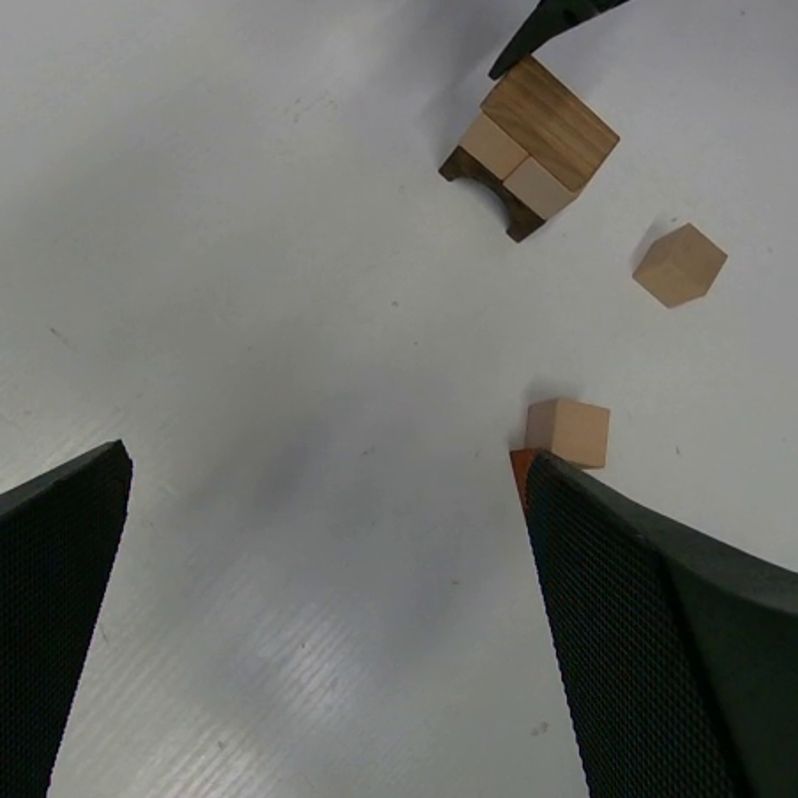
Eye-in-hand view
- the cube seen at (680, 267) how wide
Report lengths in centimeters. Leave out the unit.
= 4.0
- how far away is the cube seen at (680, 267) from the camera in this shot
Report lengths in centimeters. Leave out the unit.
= 36.5
